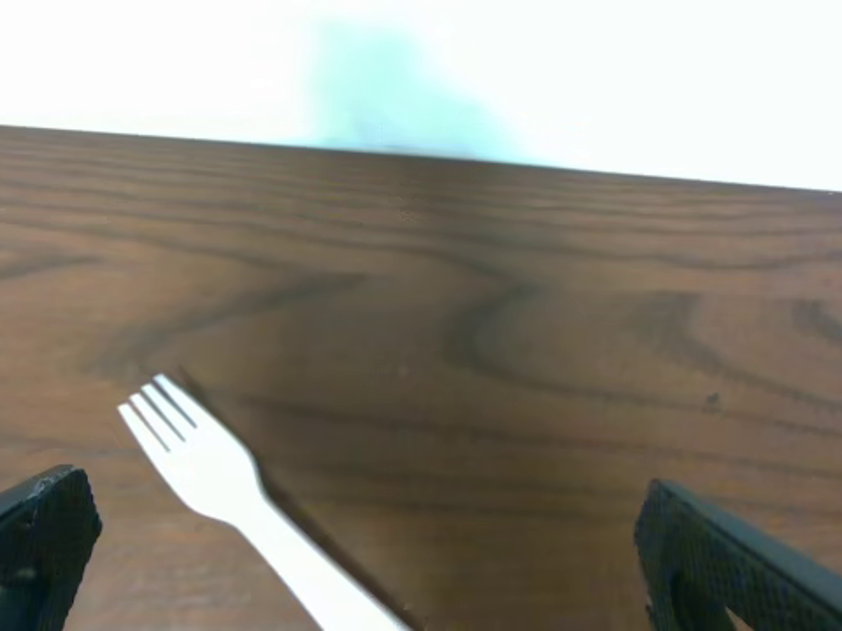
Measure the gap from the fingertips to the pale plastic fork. 0.124m
